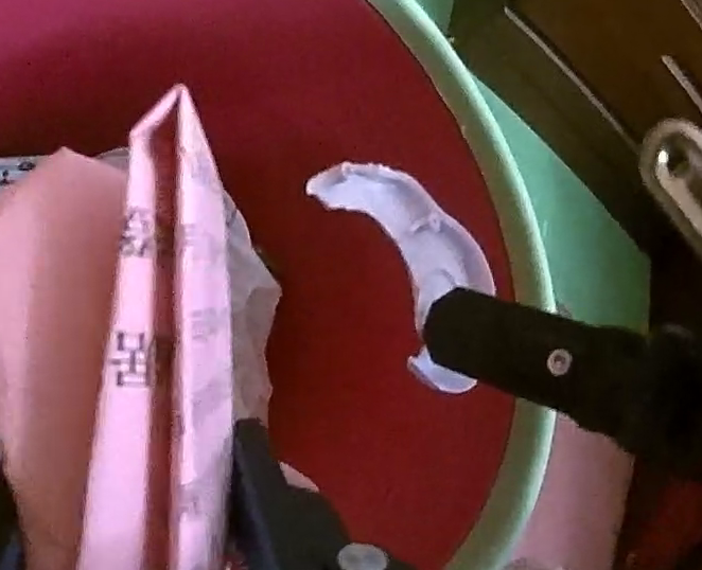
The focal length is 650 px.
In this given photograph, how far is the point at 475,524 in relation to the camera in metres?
0.18

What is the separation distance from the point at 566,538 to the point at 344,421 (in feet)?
1.47

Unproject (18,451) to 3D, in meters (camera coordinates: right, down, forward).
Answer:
(-0.053, 0.028, 0.094)

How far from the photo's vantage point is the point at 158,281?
0.10 metres

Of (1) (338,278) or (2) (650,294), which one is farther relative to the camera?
(2) (650,294)

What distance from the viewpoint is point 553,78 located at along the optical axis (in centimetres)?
66.3

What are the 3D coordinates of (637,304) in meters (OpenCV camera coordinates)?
(0.379, 0.026, 0.785)

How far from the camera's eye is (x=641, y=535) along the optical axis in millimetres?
630

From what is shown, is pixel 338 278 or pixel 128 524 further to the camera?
pixel 338 278

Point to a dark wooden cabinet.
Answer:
(695,22)

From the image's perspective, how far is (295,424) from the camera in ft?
0.94

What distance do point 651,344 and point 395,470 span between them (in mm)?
138

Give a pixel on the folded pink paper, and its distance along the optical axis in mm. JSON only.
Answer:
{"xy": [154, 351], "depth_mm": 98}

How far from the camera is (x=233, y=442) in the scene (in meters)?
0.11

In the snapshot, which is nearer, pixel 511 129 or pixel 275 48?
pixel 275 48

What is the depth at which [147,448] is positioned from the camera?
9.4cm

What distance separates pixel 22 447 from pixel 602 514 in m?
0.68

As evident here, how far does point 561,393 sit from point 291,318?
0.20 metres

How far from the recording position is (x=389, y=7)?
21.8 centimetres
